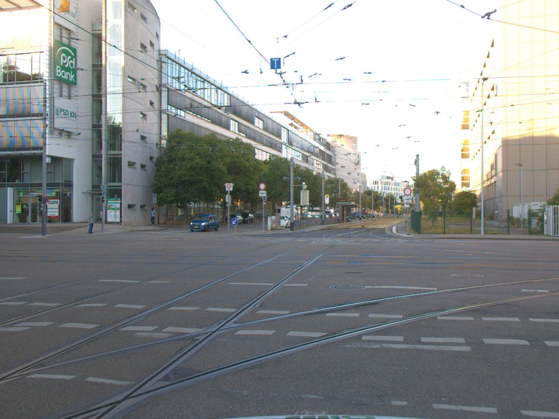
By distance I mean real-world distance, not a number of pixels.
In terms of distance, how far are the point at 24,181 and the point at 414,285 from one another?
2193 inches

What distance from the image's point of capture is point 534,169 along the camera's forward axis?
5257cm

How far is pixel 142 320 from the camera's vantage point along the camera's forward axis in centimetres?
867

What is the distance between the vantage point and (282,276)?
14458 mm

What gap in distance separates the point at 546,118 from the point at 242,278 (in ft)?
154

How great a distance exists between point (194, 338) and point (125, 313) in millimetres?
2227

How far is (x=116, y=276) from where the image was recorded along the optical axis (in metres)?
15.0

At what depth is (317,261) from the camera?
1979 centimetres

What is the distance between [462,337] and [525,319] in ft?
6.29

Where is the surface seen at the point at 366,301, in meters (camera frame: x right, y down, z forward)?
(1.58, 1.59, 10.18)

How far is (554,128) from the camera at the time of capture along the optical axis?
5210cm

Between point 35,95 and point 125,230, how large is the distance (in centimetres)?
1579

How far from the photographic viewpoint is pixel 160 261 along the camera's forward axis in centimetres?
1999

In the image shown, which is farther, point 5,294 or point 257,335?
point 5,294

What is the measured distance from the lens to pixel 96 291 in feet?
39.1

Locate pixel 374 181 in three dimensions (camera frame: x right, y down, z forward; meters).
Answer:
(11.54, -3.22, 68.57)

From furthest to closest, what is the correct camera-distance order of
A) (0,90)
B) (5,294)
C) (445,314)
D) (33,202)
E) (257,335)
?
(33,202)
(0,90)
(5,294)
(445,314)
(257,335)

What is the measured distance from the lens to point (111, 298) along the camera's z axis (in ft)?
36.3

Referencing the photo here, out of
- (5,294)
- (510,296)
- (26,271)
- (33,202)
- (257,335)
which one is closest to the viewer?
(257,335)

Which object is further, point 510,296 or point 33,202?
point 33,202

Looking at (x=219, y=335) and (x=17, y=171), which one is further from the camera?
(x=17, y=171)

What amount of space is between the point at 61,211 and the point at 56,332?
53874 millimetres

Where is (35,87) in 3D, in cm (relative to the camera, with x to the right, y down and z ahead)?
(-2400, -1149, 5649)
